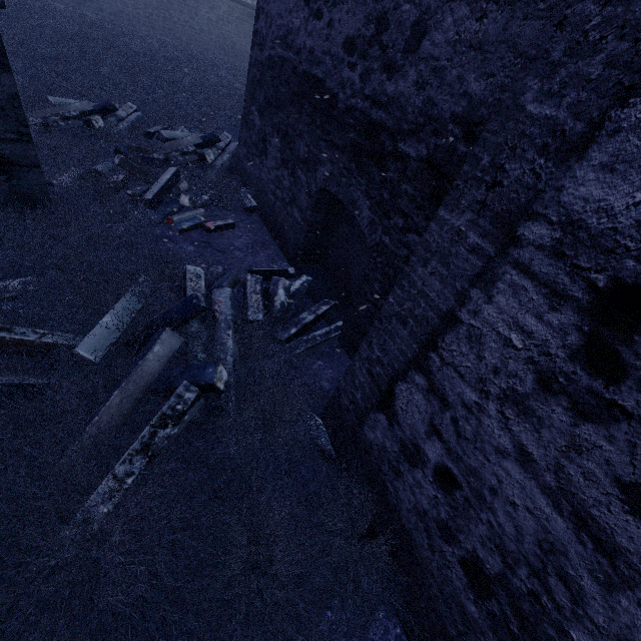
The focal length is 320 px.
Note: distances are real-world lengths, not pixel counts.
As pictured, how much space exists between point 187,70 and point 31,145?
1113cm

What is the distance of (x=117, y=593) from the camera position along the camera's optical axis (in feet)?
5.69

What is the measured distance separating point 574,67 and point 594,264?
0.73 metres

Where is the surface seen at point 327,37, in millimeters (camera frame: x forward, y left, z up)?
(3658, -74, 3230)

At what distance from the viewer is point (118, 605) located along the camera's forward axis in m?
1.68

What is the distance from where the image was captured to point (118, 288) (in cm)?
307

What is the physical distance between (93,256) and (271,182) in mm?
3057

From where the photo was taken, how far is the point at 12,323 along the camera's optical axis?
9.14 feet

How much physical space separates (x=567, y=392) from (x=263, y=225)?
17.8 ft

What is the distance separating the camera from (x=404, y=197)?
295cm

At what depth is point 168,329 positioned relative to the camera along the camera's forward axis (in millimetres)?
2689

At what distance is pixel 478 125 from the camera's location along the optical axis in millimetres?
2283

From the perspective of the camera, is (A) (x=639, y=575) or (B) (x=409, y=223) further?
(B) (x=409, y=223)

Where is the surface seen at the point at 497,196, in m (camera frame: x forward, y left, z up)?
(1.46, -0.80, 0.56)

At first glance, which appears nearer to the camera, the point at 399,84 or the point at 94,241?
the point at 399,84

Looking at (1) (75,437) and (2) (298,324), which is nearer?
(1) (75,437)

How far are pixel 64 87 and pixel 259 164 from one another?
247 inches

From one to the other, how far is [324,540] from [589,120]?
2641 mm

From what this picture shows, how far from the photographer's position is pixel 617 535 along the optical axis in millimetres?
1166

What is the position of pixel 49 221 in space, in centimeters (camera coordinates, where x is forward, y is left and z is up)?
(362, 306, 111)

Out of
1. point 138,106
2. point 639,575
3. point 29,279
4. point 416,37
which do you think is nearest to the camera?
point 639,575

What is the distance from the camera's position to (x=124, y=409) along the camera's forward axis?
236 cm

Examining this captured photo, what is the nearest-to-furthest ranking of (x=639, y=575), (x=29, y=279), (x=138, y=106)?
(x=639, y=575)
(x=29, y=279)
(x=138, y=106)
